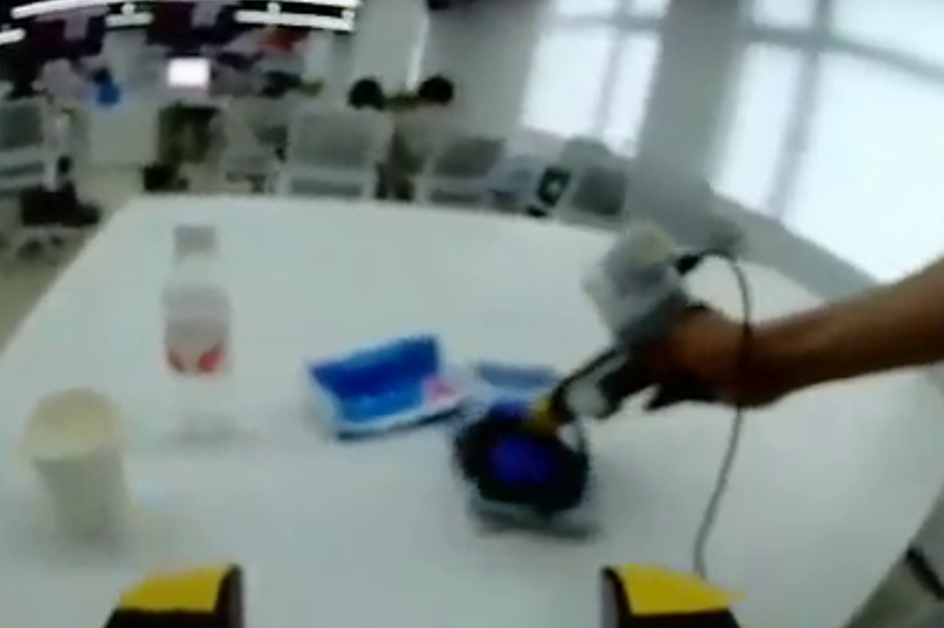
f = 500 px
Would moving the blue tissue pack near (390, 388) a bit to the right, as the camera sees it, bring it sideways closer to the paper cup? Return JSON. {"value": "no"}
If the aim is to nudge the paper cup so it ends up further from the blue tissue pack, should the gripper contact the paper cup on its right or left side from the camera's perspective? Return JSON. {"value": "right"}
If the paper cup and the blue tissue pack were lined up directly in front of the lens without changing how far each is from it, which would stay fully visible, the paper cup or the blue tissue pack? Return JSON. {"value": "the paper cup"}
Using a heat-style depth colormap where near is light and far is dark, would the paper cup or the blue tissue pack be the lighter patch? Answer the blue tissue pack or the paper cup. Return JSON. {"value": "the paper cup"}
